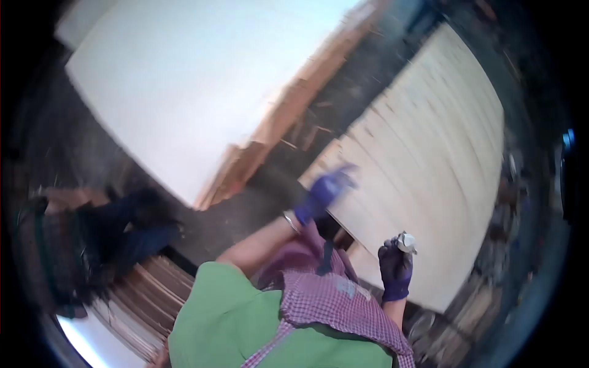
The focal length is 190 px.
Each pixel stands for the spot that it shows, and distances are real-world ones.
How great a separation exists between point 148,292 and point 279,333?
39.73 inches

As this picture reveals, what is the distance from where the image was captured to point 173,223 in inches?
47.81

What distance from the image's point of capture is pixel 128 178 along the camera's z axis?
1170mm

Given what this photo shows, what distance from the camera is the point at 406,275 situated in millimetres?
324

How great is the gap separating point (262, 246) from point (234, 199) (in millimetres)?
1001

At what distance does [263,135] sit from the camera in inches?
14.26

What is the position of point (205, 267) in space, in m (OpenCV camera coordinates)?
(-0.151, 0.162, 0.293)

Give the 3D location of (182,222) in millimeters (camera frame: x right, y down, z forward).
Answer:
(-795, 326, 1227)

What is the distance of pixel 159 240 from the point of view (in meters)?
1.107

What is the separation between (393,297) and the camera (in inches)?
12.67

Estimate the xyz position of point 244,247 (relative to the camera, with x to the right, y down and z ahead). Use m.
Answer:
(-0.092, 0.145, 0.371)

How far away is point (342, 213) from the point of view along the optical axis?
803 millimetres

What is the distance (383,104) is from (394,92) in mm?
123

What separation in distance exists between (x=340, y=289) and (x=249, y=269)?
0.206 meters

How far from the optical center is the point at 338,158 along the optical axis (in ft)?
2.583

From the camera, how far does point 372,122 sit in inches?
31.73

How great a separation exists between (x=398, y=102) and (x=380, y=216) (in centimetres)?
59.4
